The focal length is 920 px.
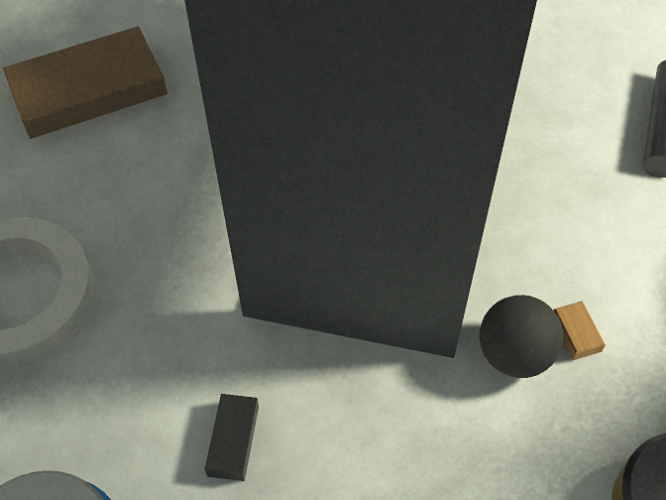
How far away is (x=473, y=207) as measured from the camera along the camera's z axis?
1.639 ft

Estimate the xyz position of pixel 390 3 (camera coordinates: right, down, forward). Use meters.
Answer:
(0.025, -0.106, 0.394)

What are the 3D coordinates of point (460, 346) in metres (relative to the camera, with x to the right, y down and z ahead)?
(0.091, 0.069, 0.655)

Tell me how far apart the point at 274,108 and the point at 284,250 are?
0.13 meters

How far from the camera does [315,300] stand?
0.62 m

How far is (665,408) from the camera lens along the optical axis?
628 mm

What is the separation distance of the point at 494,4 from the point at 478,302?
0.33 metres

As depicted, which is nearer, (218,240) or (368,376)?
(368,376)

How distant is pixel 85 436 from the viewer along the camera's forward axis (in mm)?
621

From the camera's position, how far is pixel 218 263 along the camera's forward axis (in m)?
0.69

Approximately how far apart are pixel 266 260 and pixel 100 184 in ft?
0.68

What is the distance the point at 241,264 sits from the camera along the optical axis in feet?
1.99

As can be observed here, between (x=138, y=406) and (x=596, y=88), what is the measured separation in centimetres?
46.4

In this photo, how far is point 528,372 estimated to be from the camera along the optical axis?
2.002ft

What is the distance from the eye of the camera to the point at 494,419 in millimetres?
625

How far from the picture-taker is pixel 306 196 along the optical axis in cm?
52.7

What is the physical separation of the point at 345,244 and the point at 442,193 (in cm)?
8.6

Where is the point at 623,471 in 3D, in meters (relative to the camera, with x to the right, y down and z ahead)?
(0.183, 0.139, 0.573)

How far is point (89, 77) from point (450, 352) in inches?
14.83
